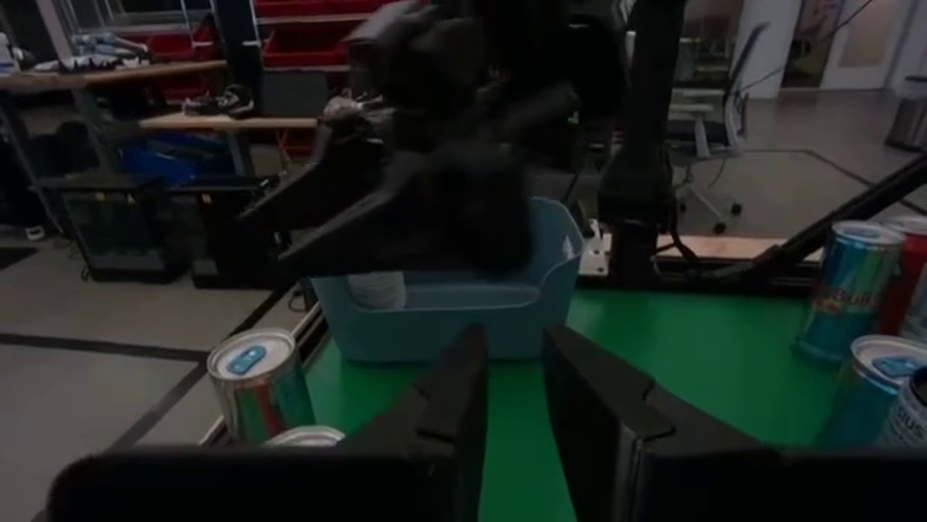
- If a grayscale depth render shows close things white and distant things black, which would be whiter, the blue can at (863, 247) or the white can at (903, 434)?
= the white can
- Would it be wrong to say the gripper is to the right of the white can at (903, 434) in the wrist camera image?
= yes
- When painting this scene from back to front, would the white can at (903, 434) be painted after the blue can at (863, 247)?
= yes
